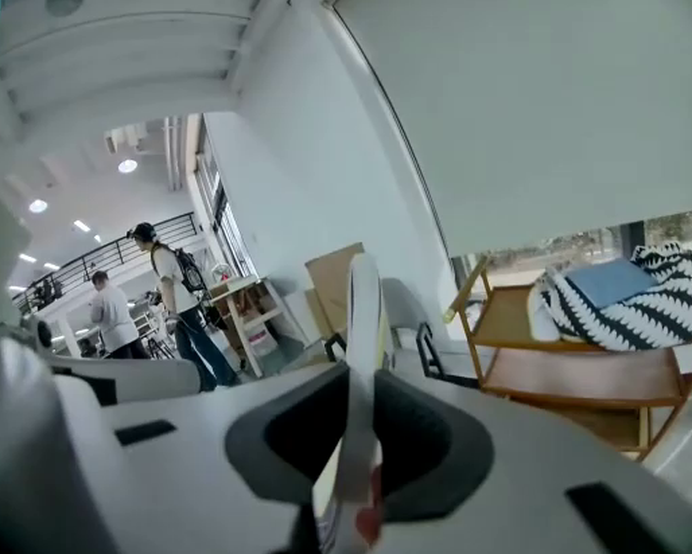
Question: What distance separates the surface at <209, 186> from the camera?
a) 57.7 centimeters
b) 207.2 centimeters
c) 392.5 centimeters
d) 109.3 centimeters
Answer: c)

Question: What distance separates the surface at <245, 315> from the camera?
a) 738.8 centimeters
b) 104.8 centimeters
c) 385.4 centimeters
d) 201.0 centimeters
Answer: d)

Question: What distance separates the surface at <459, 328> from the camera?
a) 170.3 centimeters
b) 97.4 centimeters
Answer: b)

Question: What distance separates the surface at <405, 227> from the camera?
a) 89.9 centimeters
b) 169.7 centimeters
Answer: a)

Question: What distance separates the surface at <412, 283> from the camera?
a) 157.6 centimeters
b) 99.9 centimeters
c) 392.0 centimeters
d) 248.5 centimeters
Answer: b)

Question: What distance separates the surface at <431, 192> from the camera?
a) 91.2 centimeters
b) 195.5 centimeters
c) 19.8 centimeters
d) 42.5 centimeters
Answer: a)

